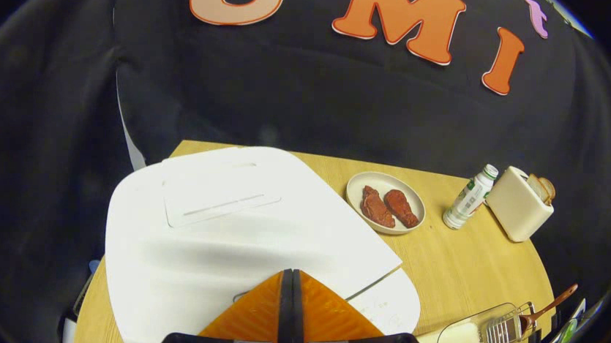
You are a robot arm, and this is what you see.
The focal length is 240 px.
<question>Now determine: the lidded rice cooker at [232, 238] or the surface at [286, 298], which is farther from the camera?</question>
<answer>lidded rice cooker at [232, 238]</answer>
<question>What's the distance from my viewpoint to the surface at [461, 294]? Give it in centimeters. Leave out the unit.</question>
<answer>31.9</answer>
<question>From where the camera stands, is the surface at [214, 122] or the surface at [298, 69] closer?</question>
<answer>surface at [298, 69]</answer>
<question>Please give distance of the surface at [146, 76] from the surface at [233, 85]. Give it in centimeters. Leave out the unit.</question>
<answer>31.5</answer>
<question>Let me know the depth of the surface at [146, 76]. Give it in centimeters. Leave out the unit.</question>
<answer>56.1</answer>
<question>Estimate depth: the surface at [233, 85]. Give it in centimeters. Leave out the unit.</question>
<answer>57.6</answer>
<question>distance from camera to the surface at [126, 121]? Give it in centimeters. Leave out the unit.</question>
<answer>65.8</answer>
